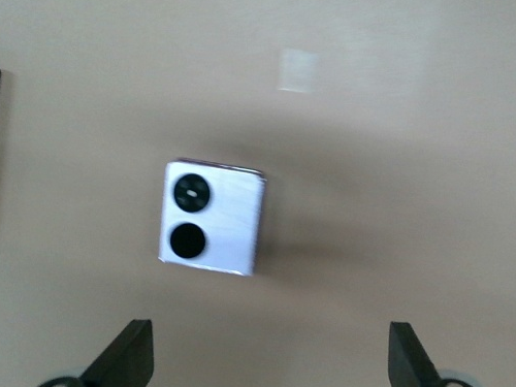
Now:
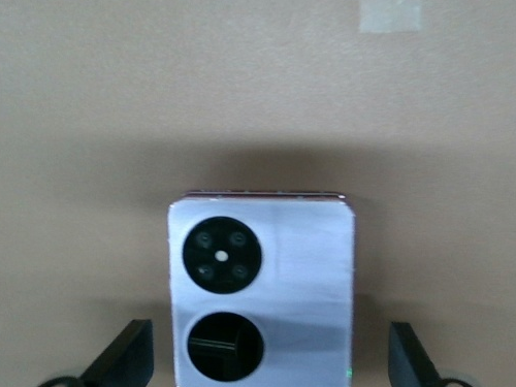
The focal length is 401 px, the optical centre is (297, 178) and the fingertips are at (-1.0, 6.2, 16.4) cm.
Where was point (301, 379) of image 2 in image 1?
[224, 262]
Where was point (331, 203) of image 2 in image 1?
[249, 175]
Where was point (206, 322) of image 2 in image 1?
[180, 227]
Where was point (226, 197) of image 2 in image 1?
[198, 164]
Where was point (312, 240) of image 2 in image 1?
[238, 192]
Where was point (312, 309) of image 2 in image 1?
[233, 227]
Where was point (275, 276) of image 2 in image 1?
[217, 208]
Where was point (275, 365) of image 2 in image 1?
[211, 253]
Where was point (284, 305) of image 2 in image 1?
[219, 223]
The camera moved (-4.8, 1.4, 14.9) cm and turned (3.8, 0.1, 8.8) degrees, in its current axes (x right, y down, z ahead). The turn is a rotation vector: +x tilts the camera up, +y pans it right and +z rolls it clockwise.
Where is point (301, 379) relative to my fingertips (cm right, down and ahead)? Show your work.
Same point in image 1: (224, 262)
Lens distortion: small
With the camera's turn undone = (224, 262) rotated by (-3.8, -0.1, -8.8) degrees = (238, 301)
Shift in y = 301 - 379 = -78 px
Pixels from centre = 301 - 178 = 123 px
Depth = (focal length * move down - pixels from centre * move ahead) / shift = (401 * 1.4 - 123 * 14.9) / (-78) = (561.4 - 1832.7) / (-78) = -1271.3 / (-78) = 16.3 cm
Right of the camera = (x - centre x) * depth / focal length = (301 - 297) * 16.3 / 401 = 0.2 cm
Down from the camera = (y - centre y) * depth / focal length = (379 - 178) * 16.3 / 401 = 8.2 cm
Offset = (right, down, depth) - fingertips = (0.2, 8.2, 16.3) - (-1.0, 6.2, 16.4) = (1.2, 2.0, -0.1) cm
Between the fingers? no
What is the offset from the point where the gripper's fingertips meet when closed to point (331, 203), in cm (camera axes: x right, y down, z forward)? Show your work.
Same point in image 1: (249, 175)
Lens distortion: small
With the camera's turn undone = (249, 175) rotated by (-3.8, -0.1, -8.8) degrees = (250, 209)
Shift in x = 250 - 331 = -81 px
Pixels from centre = 250 - 297 = -47 px
Depth = (focal length * move right - pixels from centre * move ahead) / shift = (401 * (-4.8) - (-47) * 14.9) / (-81) = (-1924.8 - (-700.3)) / (-81) = -1224.5 / (-81) = 15.1 cm
Right of the camera = (x - centre x) * depth / focal length = (331 - 297) * 15.1 / 401 = 1.3 cm
Down from the camera = (y - centre y) * depth / focal length = (203 - 178) * 15.1 / 401 = 0.9 cm
Offset = (right, down, depth) - fingertips = (1.3, 0.9, 15.1) - (-1.0, 6.2, 16.4) = (2.3, -5.3, -1.3) cm
Between the fingers? no
